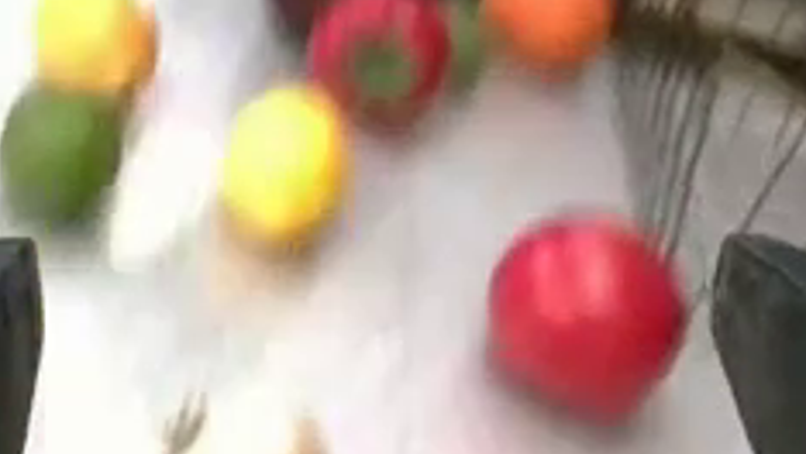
1. Sweeping your eyes across the image from left to right, which do you reach first, the green ball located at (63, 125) or the round yellow toy lemon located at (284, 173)?
the green ball
2. Taking x as the pixel column, increasing rightward, which object would argmax over x return: the green ball or the round yellow toy lemon?
the round yellow toy lemon
